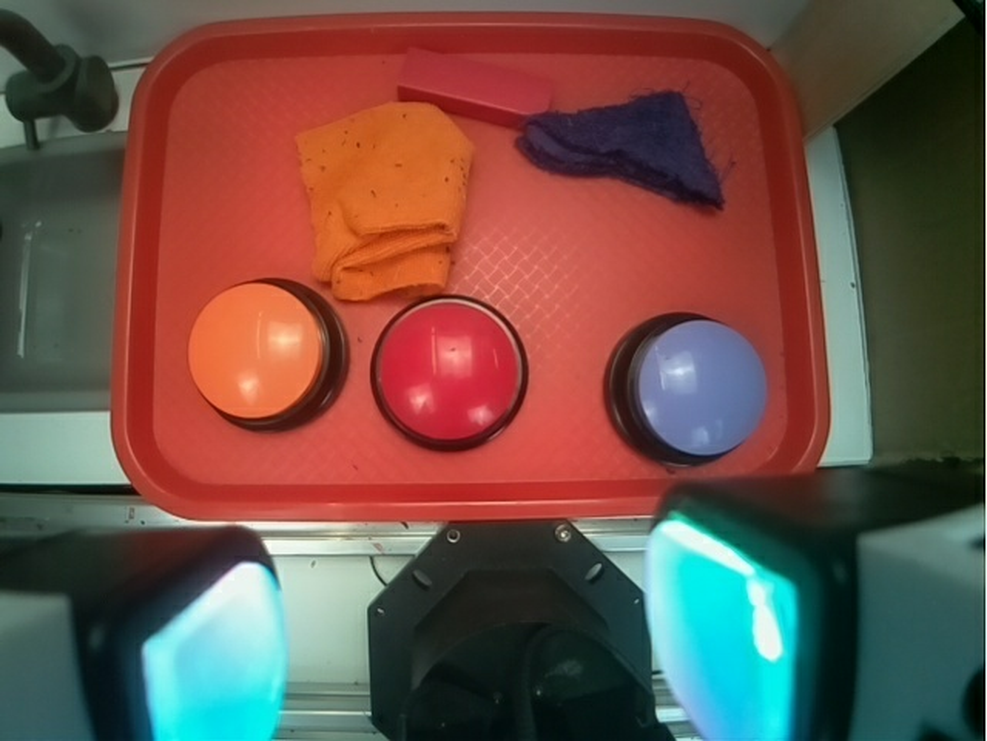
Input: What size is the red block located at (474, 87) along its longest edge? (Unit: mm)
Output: 92 millimetres.
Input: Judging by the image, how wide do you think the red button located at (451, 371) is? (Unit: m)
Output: 0.085 metres.
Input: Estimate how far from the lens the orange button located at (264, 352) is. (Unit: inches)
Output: 10.7 inches.
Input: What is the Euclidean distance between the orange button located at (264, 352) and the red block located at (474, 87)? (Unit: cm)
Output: 19.8 centimetres.
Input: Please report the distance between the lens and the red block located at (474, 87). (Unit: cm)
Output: 29.9 centimetres.
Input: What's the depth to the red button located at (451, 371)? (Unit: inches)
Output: 10.7 inches.
